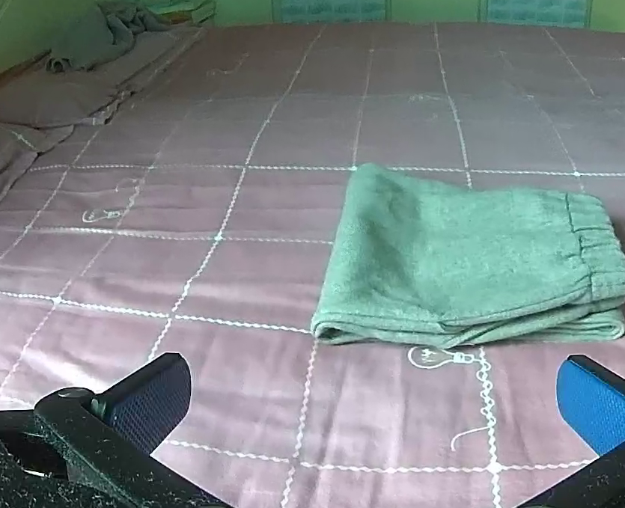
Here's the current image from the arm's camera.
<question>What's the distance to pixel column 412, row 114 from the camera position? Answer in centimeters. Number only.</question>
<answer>89.1</answer>
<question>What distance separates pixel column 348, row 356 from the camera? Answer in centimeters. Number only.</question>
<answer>48.4</answer>
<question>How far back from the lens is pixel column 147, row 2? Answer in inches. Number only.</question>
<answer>74.6</answer>
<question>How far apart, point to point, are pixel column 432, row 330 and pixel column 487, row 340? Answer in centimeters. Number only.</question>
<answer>5.3</answer>
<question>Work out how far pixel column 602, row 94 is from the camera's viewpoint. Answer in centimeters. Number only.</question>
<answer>94.0</answer>
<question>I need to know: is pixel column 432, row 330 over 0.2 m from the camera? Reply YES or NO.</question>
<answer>YES</answer>
